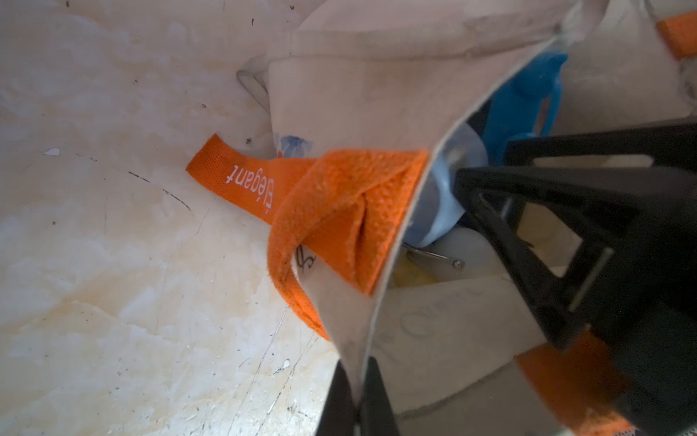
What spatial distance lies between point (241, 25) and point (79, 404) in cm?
30.3

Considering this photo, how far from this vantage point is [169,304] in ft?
0.67

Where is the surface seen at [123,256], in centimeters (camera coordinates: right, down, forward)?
(-16.1, 2.6, 19.6)

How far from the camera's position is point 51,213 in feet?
0.60

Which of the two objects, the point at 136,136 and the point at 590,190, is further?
the point at 136,136

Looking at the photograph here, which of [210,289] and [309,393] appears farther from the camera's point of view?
[309,393]

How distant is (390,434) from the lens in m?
0.06

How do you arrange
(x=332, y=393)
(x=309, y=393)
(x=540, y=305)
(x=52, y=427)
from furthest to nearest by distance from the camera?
1. (x=309, y=393)
2. (x=52, y=427)
3. (x=540, y=305)
4. (x=332, y=393)

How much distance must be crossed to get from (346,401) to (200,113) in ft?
0.79

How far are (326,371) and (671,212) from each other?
255 mm

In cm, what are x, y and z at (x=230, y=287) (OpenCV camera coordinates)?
(-9.7, 5.5, 22.5)

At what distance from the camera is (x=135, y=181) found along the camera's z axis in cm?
20.5

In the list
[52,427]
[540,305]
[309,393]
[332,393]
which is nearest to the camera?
[332,393]

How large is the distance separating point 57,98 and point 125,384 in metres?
0.19

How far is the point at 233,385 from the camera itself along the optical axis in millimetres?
217

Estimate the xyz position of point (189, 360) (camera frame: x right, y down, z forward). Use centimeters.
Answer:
(-12.1, 10.2, 20.6)

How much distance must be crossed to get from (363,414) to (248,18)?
12.25 inches

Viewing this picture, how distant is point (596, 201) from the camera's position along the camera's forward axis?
80 mm

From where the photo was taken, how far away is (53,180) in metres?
0.18

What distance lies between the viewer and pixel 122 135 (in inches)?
8.05

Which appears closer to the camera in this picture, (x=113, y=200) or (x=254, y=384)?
(x=113, y=200)

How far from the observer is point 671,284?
0.07 m

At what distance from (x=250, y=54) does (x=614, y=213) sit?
0.29 meters
